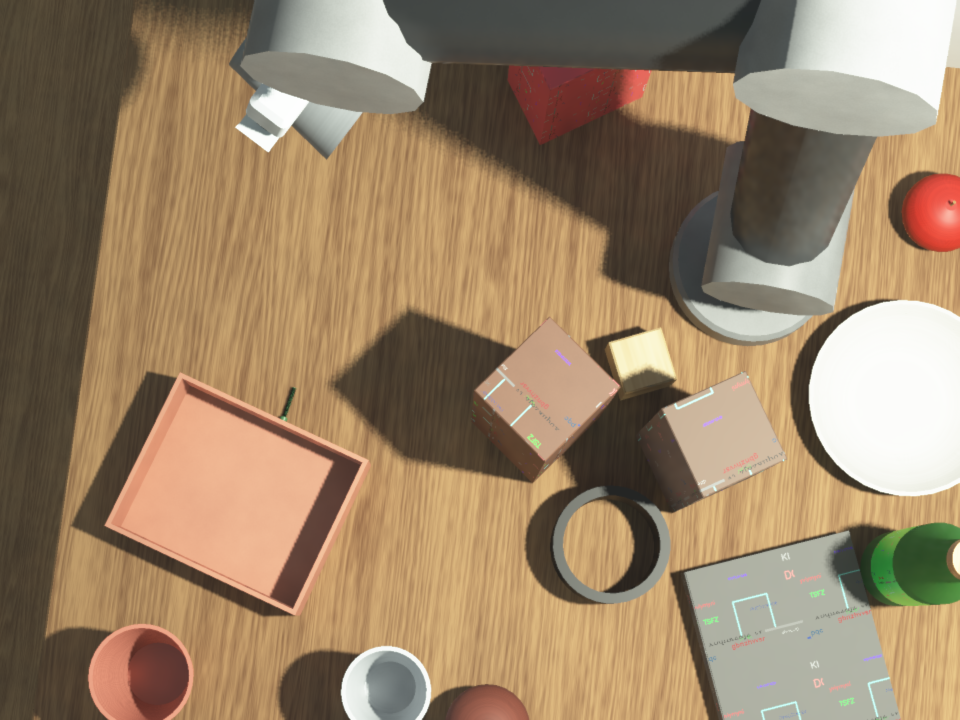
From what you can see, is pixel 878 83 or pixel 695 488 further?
pixel 695 488

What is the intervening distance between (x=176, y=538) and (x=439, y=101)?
1.369 feet

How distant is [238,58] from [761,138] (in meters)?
0.348

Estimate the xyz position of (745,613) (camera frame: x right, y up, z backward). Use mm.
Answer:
(209, -199, -1510)

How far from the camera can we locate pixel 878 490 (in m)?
1.515

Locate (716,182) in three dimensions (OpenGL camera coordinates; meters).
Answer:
(0.195, 0.146, -1.585)

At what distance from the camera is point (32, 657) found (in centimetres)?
229.7

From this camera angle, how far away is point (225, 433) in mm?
1548

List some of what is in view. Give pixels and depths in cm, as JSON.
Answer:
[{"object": "block", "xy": [640, 363], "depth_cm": 152.0}, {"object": "bowl", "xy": [892, 397], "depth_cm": 155.9}]

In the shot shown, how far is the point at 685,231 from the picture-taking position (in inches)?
60.78

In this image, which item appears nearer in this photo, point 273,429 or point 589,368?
point 589,368

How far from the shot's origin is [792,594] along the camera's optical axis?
1513mm

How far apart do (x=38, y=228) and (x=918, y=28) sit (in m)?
1.664

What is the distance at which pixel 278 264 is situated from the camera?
1571 mm

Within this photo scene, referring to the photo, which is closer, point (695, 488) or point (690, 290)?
point (695, 488)

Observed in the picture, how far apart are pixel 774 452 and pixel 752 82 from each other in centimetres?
49.8

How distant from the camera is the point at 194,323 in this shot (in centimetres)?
156.3

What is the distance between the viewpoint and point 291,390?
155.3 cm
